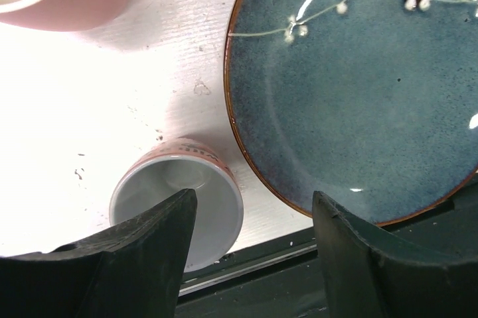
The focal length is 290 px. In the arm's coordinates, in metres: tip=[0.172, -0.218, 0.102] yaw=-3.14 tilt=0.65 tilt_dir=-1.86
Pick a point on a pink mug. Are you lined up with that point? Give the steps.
Pink mug: at (42, 14)
Spot straight below the gripper: (234, 154)
Gap right in the image: about -0.084 m
Gap up in the image: about 0.082 m
Image right, in the arm's axes = (cos(yaw), sin(yaw)) = (cos(-3.14), sin(-3.14)) = (-1.000, -0.002)
Image up, in the arm's axes = (-sin(yaw), cos(yaw)) = (0.002, -1.000)
Move = gap right * image right + gap up * image up = -0.084 * (-1.000, -0.002) + 0.082 * (0.002, -1.000) = (0.084, -0.082) m
New position = tip + move = (0.172, -0.218) + (0.084, -0.082) = (0.256, -0.300) m
Distance to move = sqrt(0.084^2 + (-0.082)^2) = 0.117 m
Lined up (within 0.02 m)? 0.117 >= 0.02, so no
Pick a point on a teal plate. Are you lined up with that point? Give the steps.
Teal plate: at (373, 95)
Spot straight below the gripper: (234, 154)
Gap right in the image: about 0.096 m
Gap up in the image: about 0.049 m
Image right, in the arm's axes = (cos(yaw), sin(yaw)) = (cos(-3.14), sin(-3.14)) = (-1.000, -0.002)
Image up, in the arm's axes = (-sin(yaw), cos(yaw)) = (0.002, -1.000)
Move = gap right * image right + gap up * image up = 0.096 * (-1.000, -0.002) + 0.049 * (0.002, -1.000) = (-0.096, -0.049) m
New position = tip + move = (0.172, -0.218) + (-0.096, -0.049) = (0.076, -0.267) m
Distance to move = sqrt((-0.096)^2 + (-0.049)^2) = 0.108 m
Lined up (within 0.02 m)? 0.108 >= 0.02, so no
